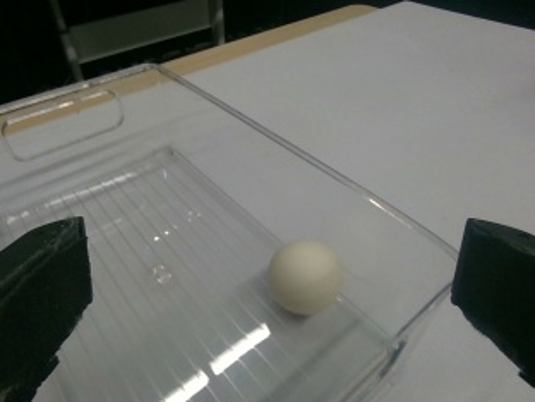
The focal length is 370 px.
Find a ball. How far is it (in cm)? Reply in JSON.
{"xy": [306, 277], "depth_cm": 19.0}
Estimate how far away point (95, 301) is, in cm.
22.9
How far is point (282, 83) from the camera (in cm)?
43.8
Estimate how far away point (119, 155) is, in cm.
34.1
